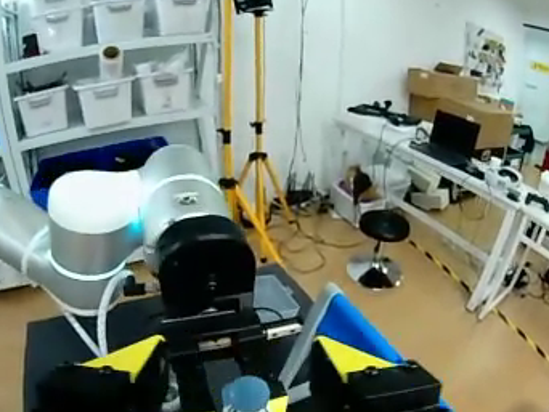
The point at (31, 289) sits 1.71 m from the camera.
The point at (105, 29) sits 1.39 m from the camera.
The point at (302, 36) sits 2.39 m from the camera.
The point at (360, 263) sits 2.17 m from the camera.
